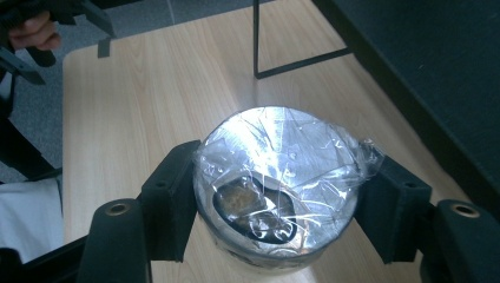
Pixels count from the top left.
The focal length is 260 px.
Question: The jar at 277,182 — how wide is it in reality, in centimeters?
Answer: 5.5 centimeters

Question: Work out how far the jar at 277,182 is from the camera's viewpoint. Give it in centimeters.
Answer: Maybe 8.3 centimeters.

